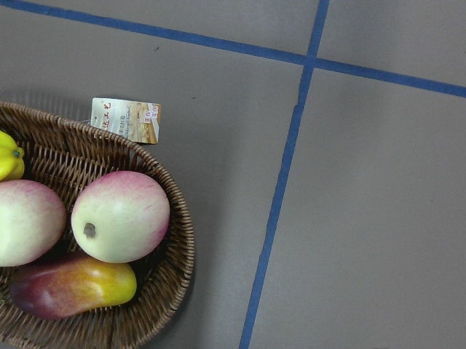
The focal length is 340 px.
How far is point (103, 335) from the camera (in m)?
0.34
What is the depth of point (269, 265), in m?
0.36
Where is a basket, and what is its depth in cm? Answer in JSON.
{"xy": [68, 153], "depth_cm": 35.6}
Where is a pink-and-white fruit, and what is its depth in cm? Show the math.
Location: (120, 214)
Edges: (71, 217), (169, 217)
Size in the image = 169 - 71 = 98 px
Real size ~ 8.2 cm
Depth = focal length * real size / size in the image = 340 * 8.2 / 98 = 28.4 cm
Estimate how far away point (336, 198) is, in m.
0.35
